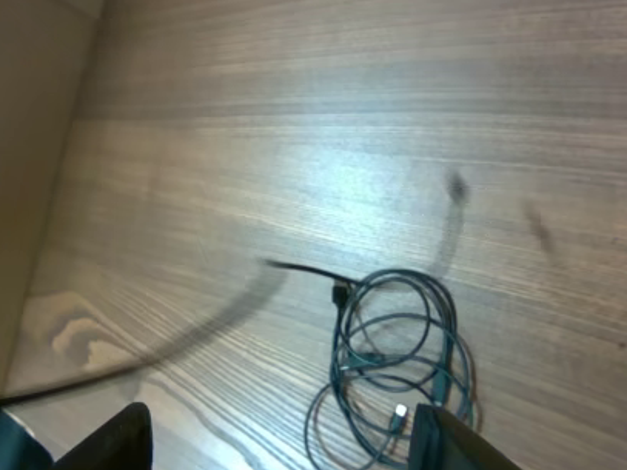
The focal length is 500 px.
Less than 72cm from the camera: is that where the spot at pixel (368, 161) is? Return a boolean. true
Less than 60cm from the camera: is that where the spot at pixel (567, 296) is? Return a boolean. true
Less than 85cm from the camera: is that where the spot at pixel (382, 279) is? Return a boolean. true
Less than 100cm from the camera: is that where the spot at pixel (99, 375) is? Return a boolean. true
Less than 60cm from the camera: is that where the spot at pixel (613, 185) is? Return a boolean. true
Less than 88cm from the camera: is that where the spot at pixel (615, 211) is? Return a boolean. true
